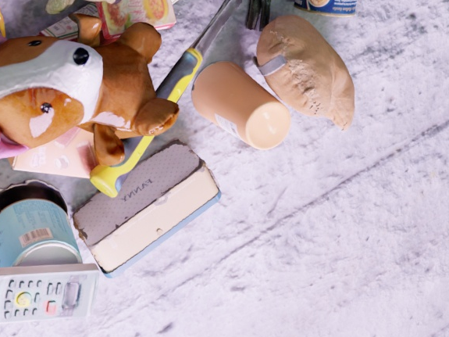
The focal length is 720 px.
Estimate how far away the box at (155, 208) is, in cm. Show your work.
Opposite edges: (86, 246), (205, 163)
Actual span ≈ 17.2 cm
Span in pixels = √((205 − 86)² + (246 − 163)²) = 145 px
Distance from the camera = focal length × actual span / span in pixels = 720 × 17.2 / 145 = 85.4 cm
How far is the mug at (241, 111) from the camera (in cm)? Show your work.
Opposite edges: (198, 77), (287, 134)
Actual span ≈ 12.6 cm
Span in pixels = √((287 − 198)² + (134 − 77)²) = 106 px
Distance from the camera = focal length × actual span / span in pixels = 720 × 12.6 / 106 = 85.6 cm
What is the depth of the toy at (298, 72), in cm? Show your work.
Opposite edges: (262, 30), (352, 120)
Actual span ≈ 15.6 cm
Span in pixels = √((352 − 262)² + (120 − 30)²) = 127 px
Distance from the camera = focal length × actual span / span in pixels = 720 × 15.6 / 127 = 88.4 cm
